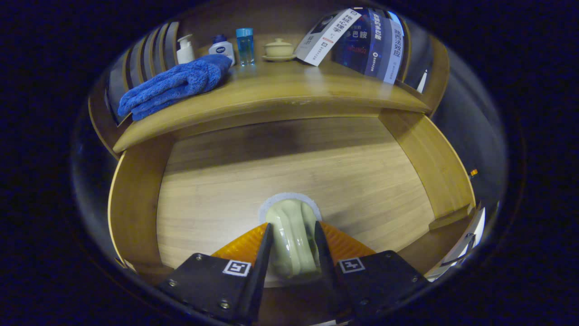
Question: Determine whether the spot at 368,76 is positioned farther from the camera than the spot at 290,222.
Answer: Yes.

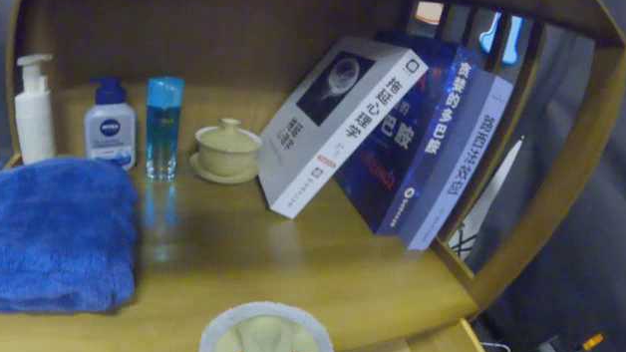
Question: Determine whether the bench at 225,262 is positioned farther from the camera than the blue towel at 36,234.
Answer: Yes.

